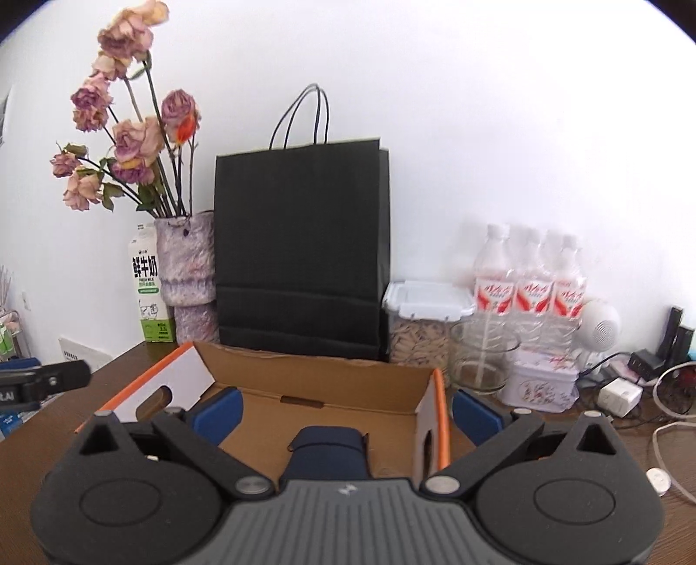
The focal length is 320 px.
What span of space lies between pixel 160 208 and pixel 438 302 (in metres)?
0.442

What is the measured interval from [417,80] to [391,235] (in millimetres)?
255

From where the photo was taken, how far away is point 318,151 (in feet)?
1.205

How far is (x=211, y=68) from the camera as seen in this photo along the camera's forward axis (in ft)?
1.446

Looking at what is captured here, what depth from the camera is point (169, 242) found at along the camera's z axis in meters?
0.440

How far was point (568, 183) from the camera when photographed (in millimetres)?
383

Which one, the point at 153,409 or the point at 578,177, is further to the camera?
the point at 578,177

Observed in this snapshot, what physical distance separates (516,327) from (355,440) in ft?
0.956

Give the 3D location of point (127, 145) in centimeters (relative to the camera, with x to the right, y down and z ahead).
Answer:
(-29.3, -22.2, 30.8)

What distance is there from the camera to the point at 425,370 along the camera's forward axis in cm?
35.3

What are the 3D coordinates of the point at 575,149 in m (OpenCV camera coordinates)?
(0.347, -0.252, 0.360)

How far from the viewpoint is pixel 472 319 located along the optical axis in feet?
1.270

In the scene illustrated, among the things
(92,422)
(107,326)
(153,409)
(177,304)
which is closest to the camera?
(92,422)

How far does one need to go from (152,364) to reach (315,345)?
0.299 meters

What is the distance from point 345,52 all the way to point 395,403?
52.9 centimetres

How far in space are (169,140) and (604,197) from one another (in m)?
0.651

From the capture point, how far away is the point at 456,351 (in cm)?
38.1

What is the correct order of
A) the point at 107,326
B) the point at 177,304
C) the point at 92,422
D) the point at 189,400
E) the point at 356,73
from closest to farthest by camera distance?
the point at 92,422 → the point at 189,400 → the point at 356,73 → the point at 177,304 → the point at 107,326

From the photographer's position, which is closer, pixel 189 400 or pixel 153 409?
pixel 153 409

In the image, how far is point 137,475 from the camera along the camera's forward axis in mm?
50

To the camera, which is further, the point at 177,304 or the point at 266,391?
the point at 177,304

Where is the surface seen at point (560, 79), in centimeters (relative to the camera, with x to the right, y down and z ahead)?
(32.9, -36.7, 32.2)

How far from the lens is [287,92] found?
0.437 metres
